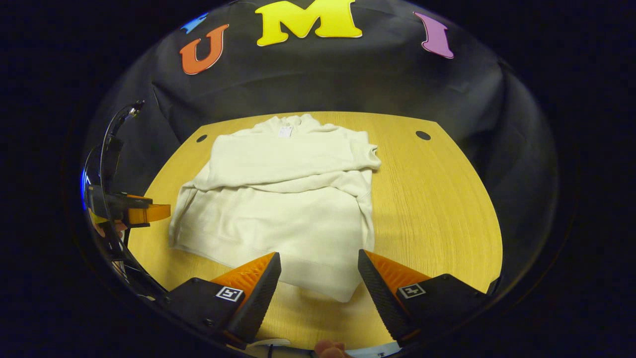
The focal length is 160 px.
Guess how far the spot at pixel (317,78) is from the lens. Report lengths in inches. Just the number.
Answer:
17.3
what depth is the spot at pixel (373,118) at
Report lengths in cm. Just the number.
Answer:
50.1
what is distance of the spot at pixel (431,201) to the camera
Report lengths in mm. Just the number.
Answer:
263
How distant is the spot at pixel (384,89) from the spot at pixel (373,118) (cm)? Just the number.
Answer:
13.5
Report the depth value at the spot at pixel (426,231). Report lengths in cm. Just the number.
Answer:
22.3
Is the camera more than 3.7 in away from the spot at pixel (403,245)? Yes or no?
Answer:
yes
